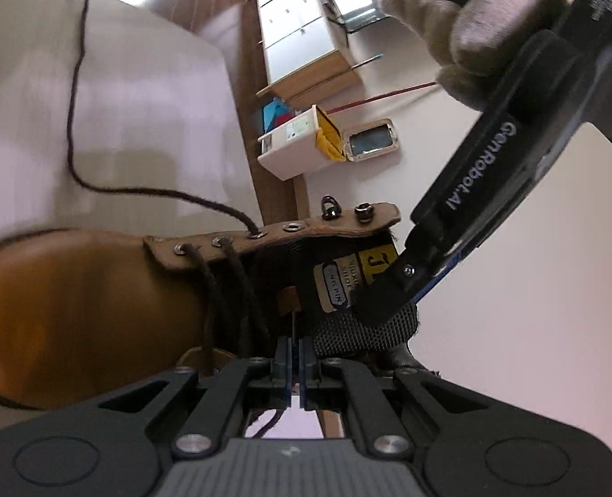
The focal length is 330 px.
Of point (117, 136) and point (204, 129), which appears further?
point (204, 129)

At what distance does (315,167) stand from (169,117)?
4.825 feet

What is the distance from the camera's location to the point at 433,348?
1.36 meters

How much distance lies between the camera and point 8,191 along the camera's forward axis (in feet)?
0.49

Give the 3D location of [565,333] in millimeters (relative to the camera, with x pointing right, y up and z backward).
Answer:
(1083, -331, -1051)

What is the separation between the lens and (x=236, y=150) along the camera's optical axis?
0.41 meters

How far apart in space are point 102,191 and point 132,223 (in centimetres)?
3.9

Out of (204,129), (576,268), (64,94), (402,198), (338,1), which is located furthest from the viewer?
(338,1)

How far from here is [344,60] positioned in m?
1.65

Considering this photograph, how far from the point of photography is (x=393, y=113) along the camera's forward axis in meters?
1.67

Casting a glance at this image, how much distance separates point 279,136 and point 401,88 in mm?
742

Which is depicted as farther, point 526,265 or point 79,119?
point 526,265

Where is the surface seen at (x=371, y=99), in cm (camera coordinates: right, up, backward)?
(37.0, 83.3, -172.4)

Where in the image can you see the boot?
[66, 306]

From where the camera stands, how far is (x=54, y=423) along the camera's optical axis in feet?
0.16

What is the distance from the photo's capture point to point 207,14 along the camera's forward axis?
1.65 meters

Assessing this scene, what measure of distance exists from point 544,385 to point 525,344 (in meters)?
0.20

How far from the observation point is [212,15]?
5.587ft
